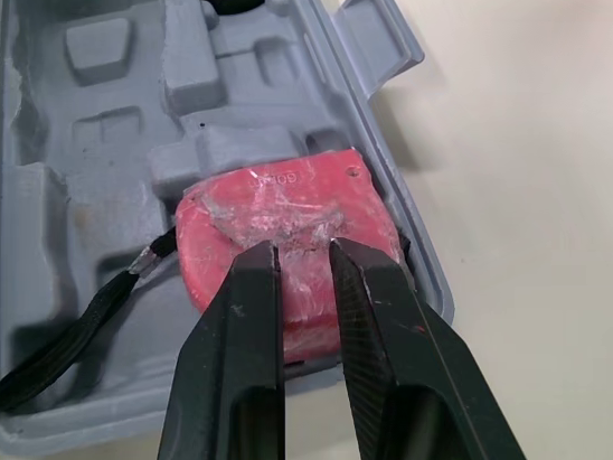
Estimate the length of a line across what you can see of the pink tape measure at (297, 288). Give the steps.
True size: about 5.4 cm
Opposite edges: (269, 164), (314, 358)
Apparent size = sqrt((314 - 269)^2 + (358 - 164)^2) = 199 px
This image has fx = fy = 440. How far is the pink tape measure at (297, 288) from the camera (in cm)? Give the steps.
Depth = focal length * true size / apparent size = 440 * 5.4 / 199 = 11.9 cm
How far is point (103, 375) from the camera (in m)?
0.118
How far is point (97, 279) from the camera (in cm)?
13.0
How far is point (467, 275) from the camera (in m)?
0.134
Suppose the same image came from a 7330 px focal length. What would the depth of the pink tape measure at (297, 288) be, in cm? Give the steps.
Depth = focal length * true size / apparent size = 7330 * 5.4 / 199 = 198.9 cm
